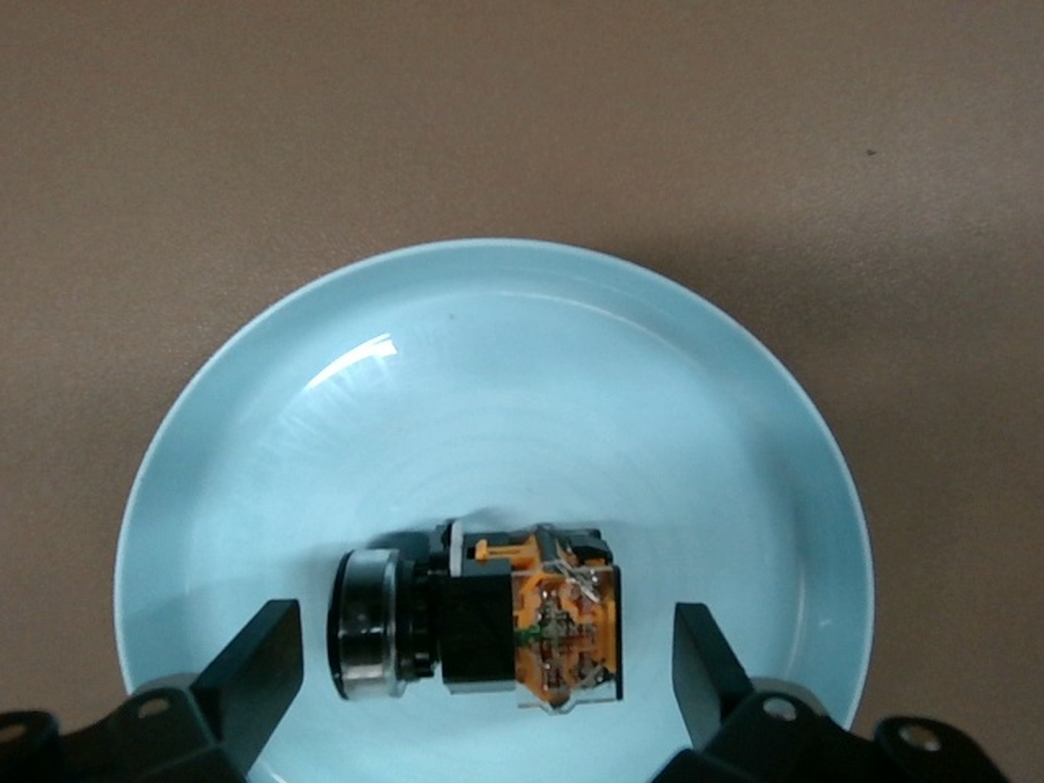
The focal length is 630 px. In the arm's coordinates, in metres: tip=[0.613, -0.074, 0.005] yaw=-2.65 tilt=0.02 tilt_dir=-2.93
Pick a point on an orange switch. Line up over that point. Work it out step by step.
Orange switch: at (490, 627)
Going straight down, the gripper lands at: (487, 637)
Error right in the picture ≈ 0.002 m
Error up in the picture ≈ 0.012 m
Picture right, in the arm's axes = (cos(yaw), sin(yaw)) = (cos(-2.65), sin(-2.65)) = (-0.882, -0.472)
Picture up, in the arm's axes = (-sin(yaw), cos(yaw)) = (0.472, -0.882)
Move = error right · picture right + error up · picture up = 0.002 · (-0.882, -0.472) + 0.012 · (0.472, -0.882) = (0.004, -0.012) m
Target = tip + move = (0.613, -0.074) + (0.004, -0.012) = (0.617, -0.086) m
Distance to move = √(0.004² + (-0.012)²) = 0.013 m
Lined up before the move (within 0.02 m)? 0.013 < 0.02, so yes
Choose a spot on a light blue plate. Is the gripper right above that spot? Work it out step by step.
Light blue plate: at (490, 279)
Going straight down, the gripper lands at: (487, 637)
Error right in the picture ≈ 0.004 m
Error up in the picture ≈ 0.092 m
Picture right, in the arm's axes = (cos(yaw), sin(yaw)) = (cos(-2.65), sin(-2.65)) = (-0.882, -0.472)
Picture up, in the arm's axes = (-sin(yaw), cos(yaw)) = (0.472, -0.882)
Move = error right · picture right + error up · picture up = 0.004 · (-0.882, -0.472) + 0.092 · (0.472, -0.882) = (0.040, -0.083) m
Target = tip + move = (0.613, -0.074) + (0.040, -0.083) = (0.653, -0.157) m
Distance to move = √(0.040² + (-0.083)²) = 0.092 m
Lined up (within 0.02 m)? 0.092 ≥ 0.02, so no
